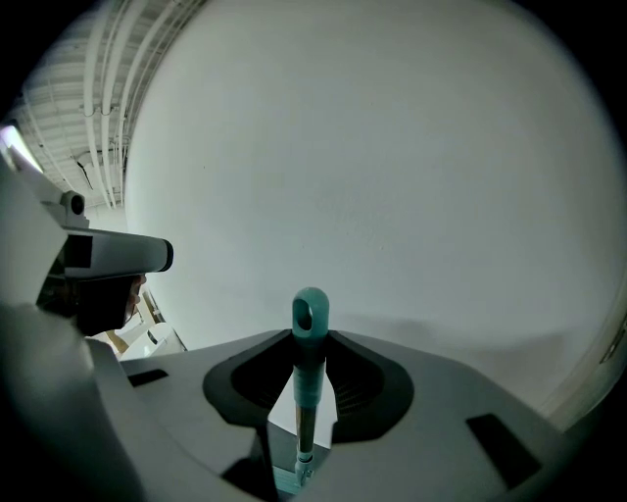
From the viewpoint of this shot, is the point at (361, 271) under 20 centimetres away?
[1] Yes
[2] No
[1] Yes
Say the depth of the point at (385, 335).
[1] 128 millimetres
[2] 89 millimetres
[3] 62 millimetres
[1] 128 millimetres
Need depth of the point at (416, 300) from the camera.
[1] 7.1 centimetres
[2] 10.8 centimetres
[2] 10.8 centimetres
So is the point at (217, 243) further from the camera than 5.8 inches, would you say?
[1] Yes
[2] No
[1] Yes
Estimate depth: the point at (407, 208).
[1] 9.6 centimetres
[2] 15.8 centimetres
[1] 9.6 centimetres
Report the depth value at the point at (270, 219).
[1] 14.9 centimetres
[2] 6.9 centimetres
[1] 14.9 centimetres
